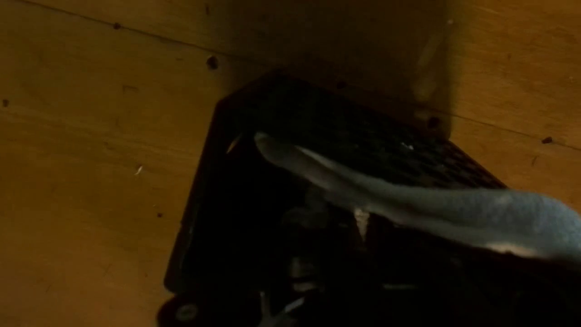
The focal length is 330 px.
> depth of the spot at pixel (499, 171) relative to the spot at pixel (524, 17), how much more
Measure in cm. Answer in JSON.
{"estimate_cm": 3.5}
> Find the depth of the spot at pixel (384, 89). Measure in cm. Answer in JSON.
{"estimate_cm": 22.7}
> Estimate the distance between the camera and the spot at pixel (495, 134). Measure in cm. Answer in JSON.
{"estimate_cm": 23.0}
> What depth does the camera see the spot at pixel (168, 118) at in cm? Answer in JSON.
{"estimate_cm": 25.0}
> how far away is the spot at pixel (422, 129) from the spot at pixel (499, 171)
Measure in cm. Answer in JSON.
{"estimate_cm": 6.5}
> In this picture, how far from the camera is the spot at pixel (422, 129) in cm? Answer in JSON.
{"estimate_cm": 23.4}
